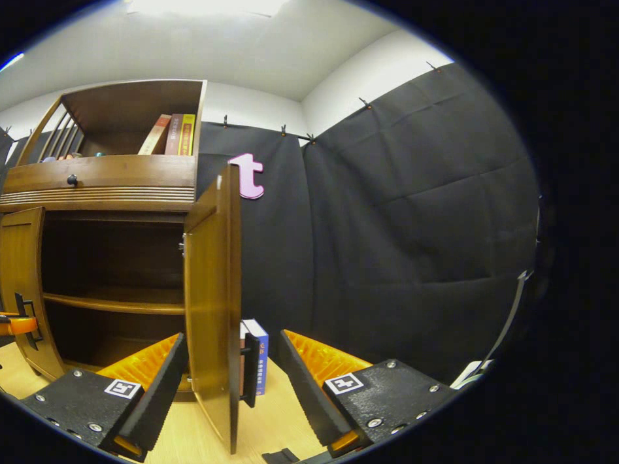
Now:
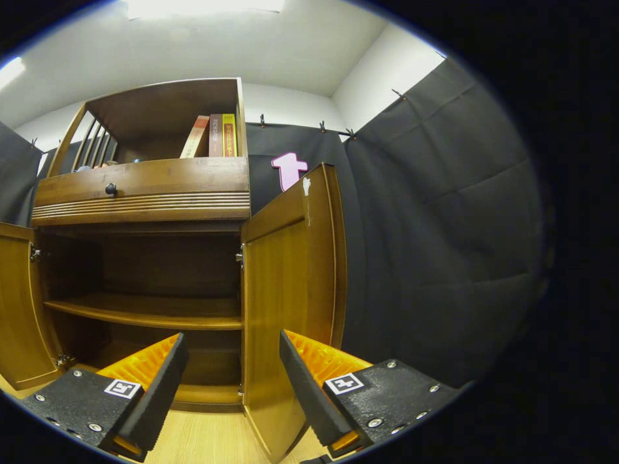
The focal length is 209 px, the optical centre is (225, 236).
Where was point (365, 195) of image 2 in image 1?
[316, 197]
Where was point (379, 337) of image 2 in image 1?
[330, 334]
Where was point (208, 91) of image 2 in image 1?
[175, 92]
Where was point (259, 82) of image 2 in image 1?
[233, 84]
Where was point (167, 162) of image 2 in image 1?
[124, 157]
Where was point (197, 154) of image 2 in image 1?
[155, 151]
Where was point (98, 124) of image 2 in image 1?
[68, 116]
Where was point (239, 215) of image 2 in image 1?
[183, 208]
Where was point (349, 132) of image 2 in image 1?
[309, 136]
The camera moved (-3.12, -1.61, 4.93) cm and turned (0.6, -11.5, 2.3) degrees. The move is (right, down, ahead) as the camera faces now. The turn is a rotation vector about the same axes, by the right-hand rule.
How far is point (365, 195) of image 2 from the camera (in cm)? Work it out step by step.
In image 1: (316, 197)
Lens distortion: too large to triangulate
Depth by eye: about 98.7 cm
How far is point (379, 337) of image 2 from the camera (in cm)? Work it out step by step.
In image 1: (330, 334)
Lens distortion: too large to triangulate
Depth by eye: about 69.3 cm
